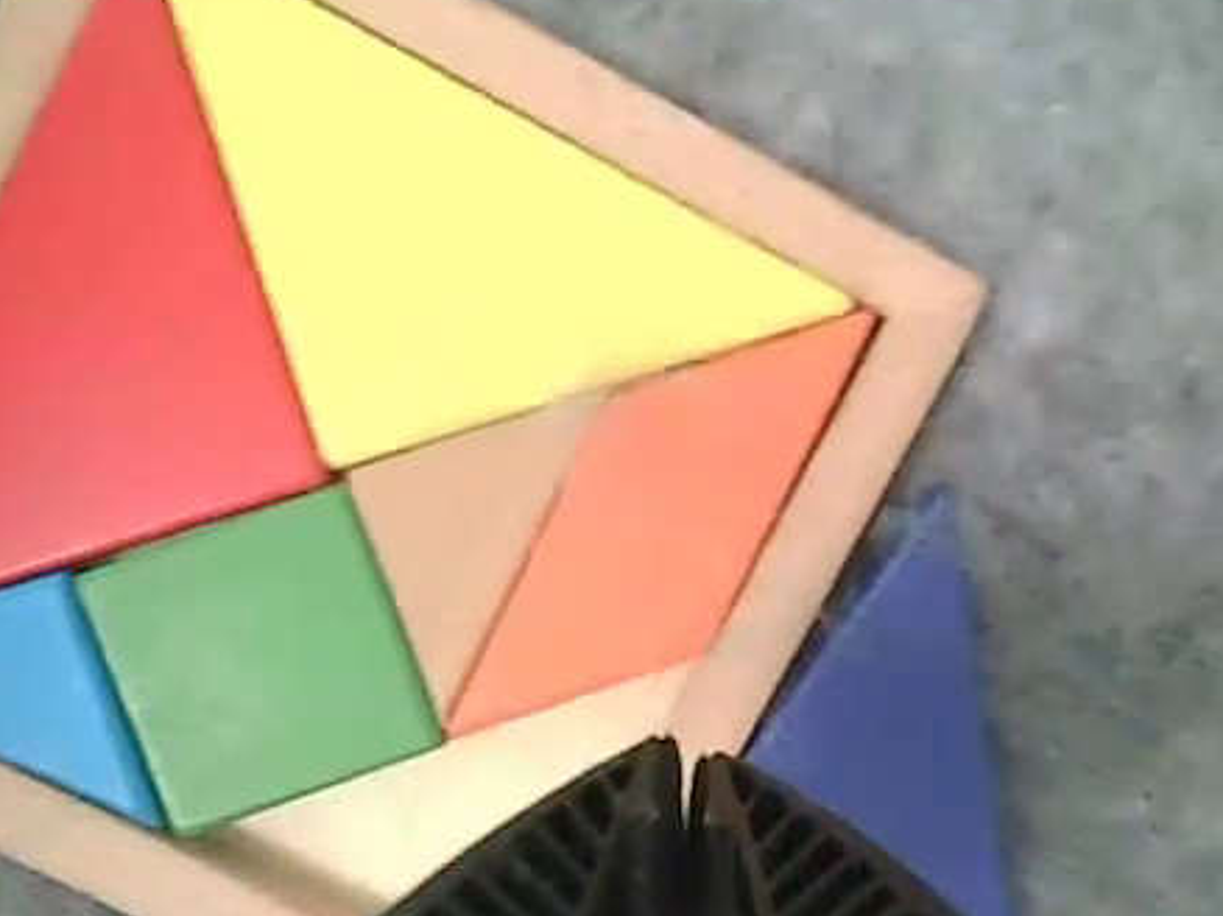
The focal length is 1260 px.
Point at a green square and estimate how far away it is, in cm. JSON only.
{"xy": [261, 657], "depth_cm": 15.7}
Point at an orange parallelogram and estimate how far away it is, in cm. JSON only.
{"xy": [671, 515], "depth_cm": 15.9}
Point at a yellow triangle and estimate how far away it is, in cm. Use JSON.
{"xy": [459, 233], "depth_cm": 15.5}
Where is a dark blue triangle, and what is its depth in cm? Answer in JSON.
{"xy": [900, 721], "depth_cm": 16.3}
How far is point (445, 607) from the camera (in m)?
0.16
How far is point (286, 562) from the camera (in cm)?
15.6
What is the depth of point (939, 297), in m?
0.16
